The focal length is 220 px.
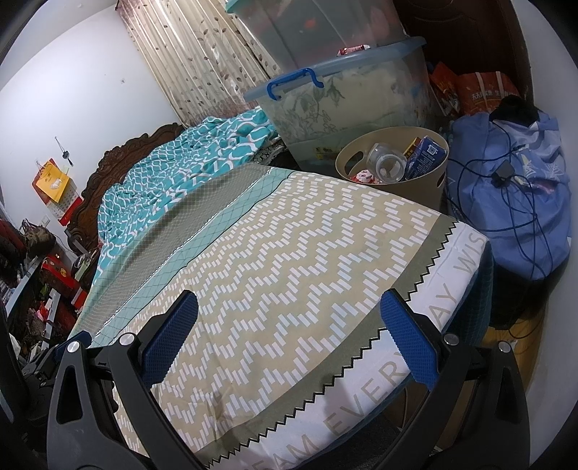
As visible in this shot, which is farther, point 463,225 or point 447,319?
point 463,225

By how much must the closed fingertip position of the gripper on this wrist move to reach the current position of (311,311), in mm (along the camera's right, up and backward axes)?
(17, -29, -50)

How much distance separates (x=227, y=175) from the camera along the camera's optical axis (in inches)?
22.47

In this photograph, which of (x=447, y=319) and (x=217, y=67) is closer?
(x=447, y=319)

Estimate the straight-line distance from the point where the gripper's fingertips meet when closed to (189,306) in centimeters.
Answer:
5.9

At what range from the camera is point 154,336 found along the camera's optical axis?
6.7 cm

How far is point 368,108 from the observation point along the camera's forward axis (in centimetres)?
37.0

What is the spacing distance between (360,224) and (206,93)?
1883mm

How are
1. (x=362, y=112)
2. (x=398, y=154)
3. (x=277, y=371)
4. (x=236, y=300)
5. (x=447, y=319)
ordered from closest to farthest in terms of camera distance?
(x=447, y=319) → (x=277, y=371) → (x=236, y=300) → (x=398, y=154) → (x=362, y=112)

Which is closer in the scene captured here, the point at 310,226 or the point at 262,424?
the point at 262,424

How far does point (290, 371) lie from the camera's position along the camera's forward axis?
14.8 cm

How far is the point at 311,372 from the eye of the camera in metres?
0.14

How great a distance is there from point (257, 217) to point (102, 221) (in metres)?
1.95

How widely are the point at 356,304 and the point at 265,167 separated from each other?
0.39 meters

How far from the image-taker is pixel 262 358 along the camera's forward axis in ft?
0.55

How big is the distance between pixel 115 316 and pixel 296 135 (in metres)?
0.62

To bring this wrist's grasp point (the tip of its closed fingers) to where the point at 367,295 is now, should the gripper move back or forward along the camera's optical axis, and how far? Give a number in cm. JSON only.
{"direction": "forward", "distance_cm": 3.6}

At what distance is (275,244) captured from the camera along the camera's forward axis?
0.26 m

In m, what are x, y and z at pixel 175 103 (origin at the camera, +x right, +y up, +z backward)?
(-1.205, 1.369, -1.844)

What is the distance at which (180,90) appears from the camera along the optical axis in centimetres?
164.0

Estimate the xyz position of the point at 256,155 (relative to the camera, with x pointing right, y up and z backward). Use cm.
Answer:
(-10.1, 23.7, -64.3)

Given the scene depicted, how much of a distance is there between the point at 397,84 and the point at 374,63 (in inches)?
2.62

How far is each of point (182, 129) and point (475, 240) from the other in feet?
8.48

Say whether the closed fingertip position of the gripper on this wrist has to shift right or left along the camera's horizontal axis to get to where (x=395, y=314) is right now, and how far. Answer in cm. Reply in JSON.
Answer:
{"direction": "right", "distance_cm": 4.8}

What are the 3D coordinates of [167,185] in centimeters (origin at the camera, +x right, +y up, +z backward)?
(-68.8, 27.1, -110.5)

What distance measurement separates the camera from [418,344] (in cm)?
6.7

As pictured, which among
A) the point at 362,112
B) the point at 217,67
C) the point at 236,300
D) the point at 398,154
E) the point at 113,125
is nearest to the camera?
the point at 236,300
